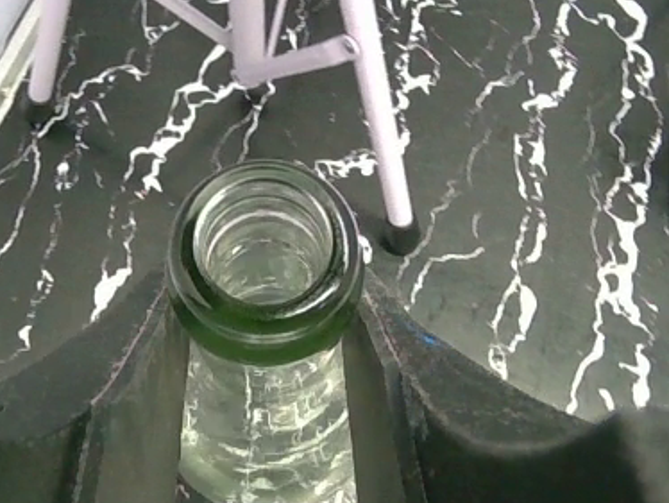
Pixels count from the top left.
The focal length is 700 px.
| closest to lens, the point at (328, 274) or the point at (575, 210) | point at (328, 274) |
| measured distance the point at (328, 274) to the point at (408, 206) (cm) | 27.4 |
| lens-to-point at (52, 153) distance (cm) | 42.8 |
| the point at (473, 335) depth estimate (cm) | 41.1 |
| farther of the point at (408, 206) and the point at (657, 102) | point at (657, 102) |
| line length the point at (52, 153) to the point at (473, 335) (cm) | 27.9 |
